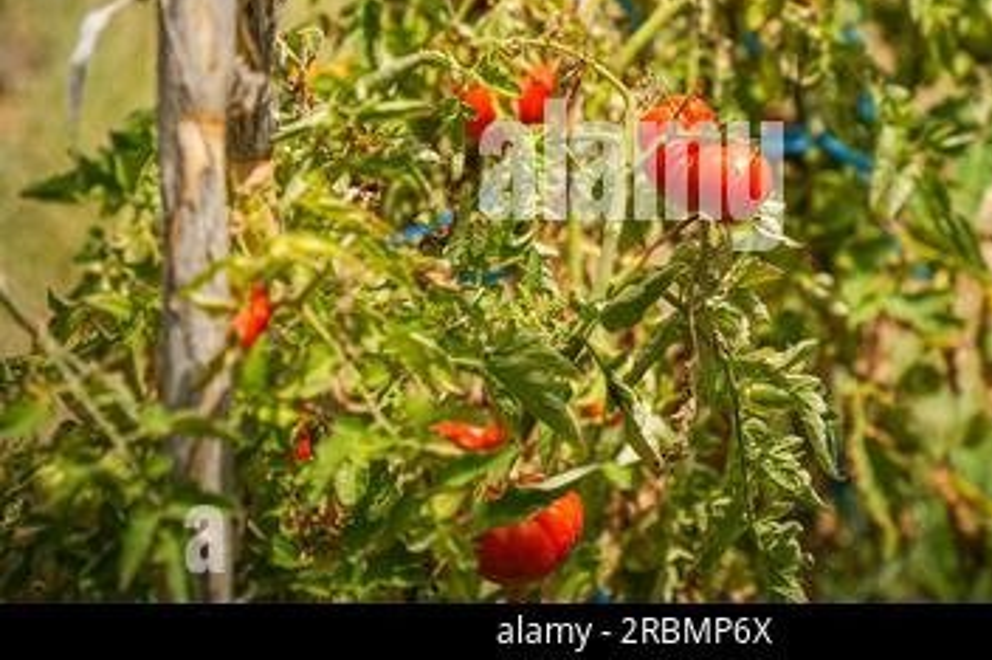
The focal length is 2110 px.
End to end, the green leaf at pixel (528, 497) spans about 2.8 inches.
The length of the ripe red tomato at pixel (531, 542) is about 2.7 inches.
